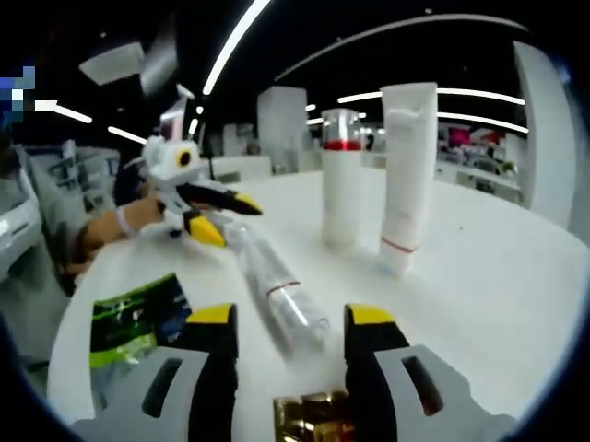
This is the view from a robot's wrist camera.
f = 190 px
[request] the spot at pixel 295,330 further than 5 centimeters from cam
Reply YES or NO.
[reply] YES.
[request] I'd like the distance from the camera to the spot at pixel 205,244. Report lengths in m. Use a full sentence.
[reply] In camera coordinates, the spot at pixel 205,244 has a depth of 0.264 meters.
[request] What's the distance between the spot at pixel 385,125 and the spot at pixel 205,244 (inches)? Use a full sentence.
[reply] The real-world distance between the spot at pixel 385,125 and the spot at pixel 205,244 is approximately 10.7 inches.
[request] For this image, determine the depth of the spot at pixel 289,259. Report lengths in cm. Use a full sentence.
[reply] From the viewpoint of this photo, the spot at pixel 289,259 is 22.2 centimeters away.
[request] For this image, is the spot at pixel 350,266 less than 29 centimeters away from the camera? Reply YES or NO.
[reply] YES.
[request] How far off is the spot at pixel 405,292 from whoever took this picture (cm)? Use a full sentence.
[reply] The estimated depth of the spot at pixel 405,292 from the camera is 15.1 centimeters.
